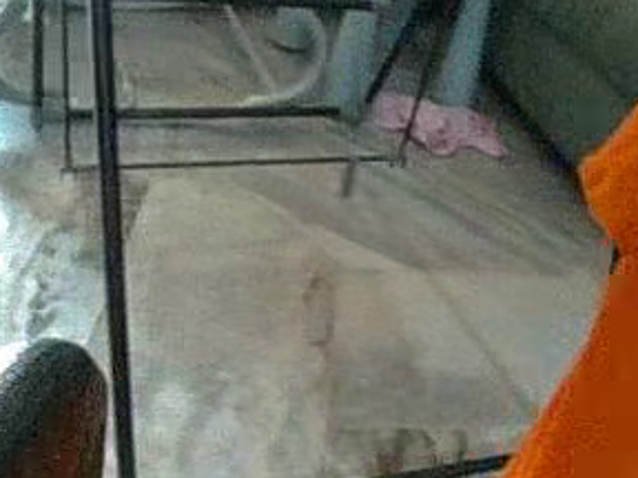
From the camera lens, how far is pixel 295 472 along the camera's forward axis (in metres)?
1.005

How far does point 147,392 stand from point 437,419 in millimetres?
361

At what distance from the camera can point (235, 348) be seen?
1.147 metres

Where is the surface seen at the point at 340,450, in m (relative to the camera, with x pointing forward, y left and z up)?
(1.044, -0.026, -0.252)

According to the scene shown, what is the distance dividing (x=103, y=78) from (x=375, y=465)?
54.3cm

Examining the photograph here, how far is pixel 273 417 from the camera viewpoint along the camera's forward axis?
1067 mm

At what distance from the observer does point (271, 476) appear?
0.994 meters

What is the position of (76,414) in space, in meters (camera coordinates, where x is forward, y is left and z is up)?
(0.090, 0.025, -0.018)

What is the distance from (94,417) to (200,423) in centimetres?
96.9

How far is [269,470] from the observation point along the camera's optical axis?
1.001 meters

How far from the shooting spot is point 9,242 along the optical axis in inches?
48.55

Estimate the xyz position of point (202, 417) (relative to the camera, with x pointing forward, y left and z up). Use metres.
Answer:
(1.048, 0.137, -0.212)

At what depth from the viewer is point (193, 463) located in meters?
0.990

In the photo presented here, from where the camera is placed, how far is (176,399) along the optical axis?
1.061 meters

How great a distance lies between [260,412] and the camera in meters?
1.067
